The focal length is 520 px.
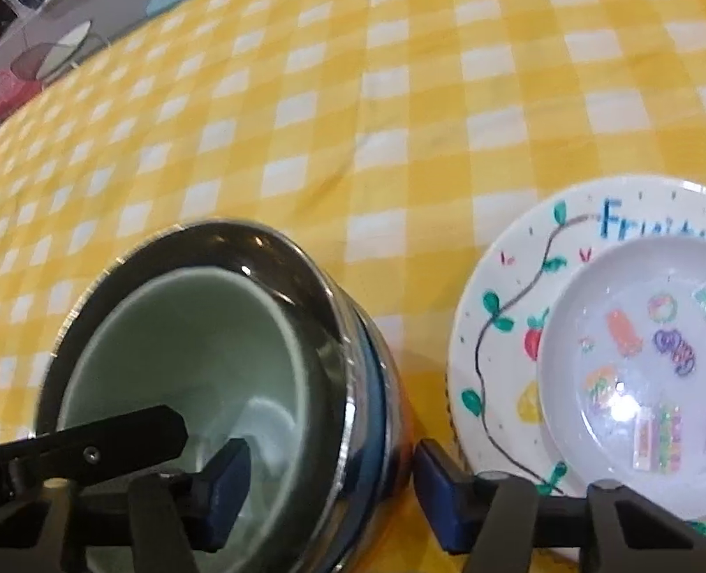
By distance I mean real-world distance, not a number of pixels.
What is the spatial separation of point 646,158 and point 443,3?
184mm

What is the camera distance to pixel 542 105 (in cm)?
24.5

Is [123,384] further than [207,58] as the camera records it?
No

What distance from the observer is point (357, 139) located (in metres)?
0.285

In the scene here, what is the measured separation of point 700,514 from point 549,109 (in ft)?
0.650

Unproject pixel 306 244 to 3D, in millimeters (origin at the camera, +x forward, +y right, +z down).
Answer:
(265, -23, -21)

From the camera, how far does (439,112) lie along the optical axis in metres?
0.270

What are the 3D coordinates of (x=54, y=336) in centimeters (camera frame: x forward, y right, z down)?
(33.0, -21.3, 3.2)

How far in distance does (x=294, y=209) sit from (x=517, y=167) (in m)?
0.119

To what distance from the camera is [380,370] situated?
4.78 inches

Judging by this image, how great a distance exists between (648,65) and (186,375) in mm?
267

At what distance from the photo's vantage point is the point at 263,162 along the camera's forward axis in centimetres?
31.1

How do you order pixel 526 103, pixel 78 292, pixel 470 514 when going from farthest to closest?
pixel 78 292 → pixel 526 103 → pixel 470 514

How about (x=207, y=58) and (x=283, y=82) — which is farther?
(x=207, y=58)

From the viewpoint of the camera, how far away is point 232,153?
12.95 inches

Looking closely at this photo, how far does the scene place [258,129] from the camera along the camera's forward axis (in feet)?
1.079

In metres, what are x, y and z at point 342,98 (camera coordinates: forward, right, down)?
(0.307, -0.006, -0.115)

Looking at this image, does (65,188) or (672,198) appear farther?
(65,188)

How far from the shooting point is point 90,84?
520mm

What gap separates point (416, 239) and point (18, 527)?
20.2 cm

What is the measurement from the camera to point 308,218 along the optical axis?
0.274 meters

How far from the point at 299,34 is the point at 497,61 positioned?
0.165 metres

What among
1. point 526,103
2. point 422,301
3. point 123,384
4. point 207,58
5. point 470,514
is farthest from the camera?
point 207,58
